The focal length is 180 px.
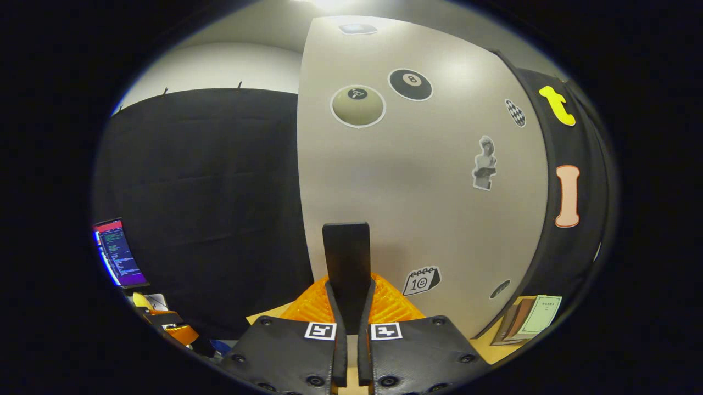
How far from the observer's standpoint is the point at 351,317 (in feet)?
0.34

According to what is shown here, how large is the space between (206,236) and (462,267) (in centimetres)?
67.1

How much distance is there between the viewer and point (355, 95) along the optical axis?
12.9 centimetres

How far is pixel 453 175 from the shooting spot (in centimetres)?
14.0

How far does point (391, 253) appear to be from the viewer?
140 mm

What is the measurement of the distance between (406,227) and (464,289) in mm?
127

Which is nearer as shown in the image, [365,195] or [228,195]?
[365,195]

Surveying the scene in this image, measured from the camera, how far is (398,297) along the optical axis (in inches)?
3.62

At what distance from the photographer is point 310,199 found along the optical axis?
135 millimetres

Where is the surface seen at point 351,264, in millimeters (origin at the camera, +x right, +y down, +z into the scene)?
(0, 46, 106)

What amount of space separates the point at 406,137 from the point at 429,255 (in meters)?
0.12

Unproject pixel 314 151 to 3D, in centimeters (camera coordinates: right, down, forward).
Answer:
(-3.0, -4.6, 13.3)

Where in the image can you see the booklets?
(536, 321)

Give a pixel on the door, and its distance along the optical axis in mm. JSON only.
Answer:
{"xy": [427, 180], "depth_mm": 137}

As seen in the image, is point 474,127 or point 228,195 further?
point 228,195

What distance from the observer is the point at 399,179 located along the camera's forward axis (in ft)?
0.44

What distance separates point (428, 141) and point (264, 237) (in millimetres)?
607

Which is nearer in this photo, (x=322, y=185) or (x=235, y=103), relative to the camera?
(x=322, y=185)

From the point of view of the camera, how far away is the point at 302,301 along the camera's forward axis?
3.42 inches
